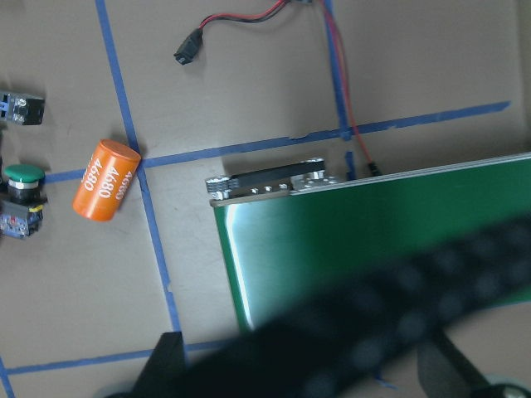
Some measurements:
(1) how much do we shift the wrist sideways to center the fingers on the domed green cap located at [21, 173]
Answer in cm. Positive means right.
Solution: -28.7
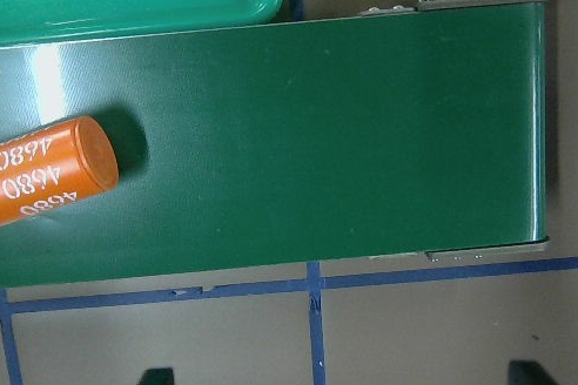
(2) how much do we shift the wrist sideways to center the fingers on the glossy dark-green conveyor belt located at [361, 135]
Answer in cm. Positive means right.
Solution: 2.7
